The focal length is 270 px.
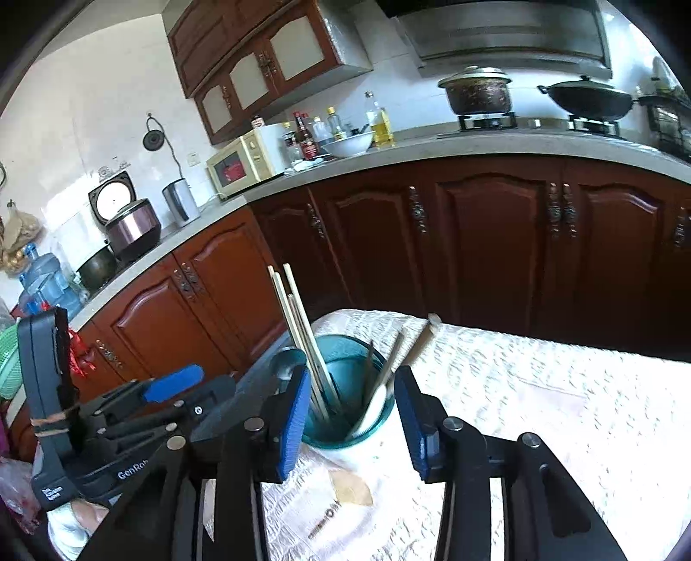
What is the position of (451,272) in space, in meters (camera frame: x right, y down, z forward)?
(0.332, -0.109, 0.813)

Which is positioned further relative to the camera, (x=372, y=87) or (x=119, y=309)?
(x=372, y=87)

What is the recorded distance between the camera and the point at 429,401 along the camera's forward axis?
0.310ft

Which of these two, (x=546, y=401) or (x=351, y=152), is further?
(x=351, y=152)

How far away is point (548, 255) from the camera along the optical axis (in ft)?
1.899

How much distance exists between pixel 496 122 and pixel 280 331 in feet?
4.468

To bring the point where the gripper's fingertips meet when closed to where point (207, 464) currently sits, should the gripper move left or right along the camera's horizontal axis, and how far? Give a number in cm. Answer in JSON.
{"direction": "left", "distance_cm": 4.7}

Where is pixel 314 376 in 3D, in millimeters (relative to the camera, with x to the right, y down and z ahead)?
(-38, 78, 289)

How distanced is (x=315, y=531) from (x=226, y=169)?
1.616 meters

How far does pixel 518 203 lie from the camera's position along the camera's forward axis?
21.74 inches

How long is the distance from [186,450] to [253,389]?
49.42 inches

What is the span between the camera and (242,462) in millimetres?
63

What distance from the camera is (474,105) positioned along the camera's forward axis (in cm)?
56.4

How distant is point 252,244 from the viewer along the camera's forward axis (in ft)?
3.824

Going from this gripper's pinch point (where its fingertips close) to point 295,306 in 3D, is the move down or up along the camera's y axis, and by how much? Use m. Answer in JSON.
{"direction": "up", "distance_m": 0.036}

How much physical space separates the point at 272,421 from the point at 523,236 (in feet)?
2.489

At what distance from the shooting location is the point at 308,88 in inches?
37.60

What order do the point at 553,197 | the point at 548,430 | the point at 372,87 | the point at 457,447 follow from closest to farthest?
the point at 457,447 → the point at 548,430 → the point at 553,197 → the point at 372,87

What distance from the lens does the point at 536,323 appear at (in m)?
0.726

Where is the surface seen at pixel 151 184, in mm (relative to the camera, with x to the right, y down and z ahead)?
(-1133, -704, 1103)

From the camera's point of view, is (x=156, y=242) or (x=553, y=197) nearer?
(x=553, y=197)

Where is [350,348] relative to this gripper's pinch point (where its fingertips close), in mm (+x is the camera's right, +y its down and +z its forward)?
(2, 11, 166)

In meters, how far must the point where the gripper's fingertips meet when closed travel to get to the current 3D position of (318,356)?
0.165

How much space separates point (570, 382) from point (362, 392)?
268 mm

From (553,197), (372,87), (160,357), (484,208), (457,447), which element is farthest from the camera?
(372,87)

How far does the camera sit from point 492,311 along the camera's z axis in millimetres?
809

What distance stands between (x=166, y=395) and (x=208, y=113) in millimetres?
1799
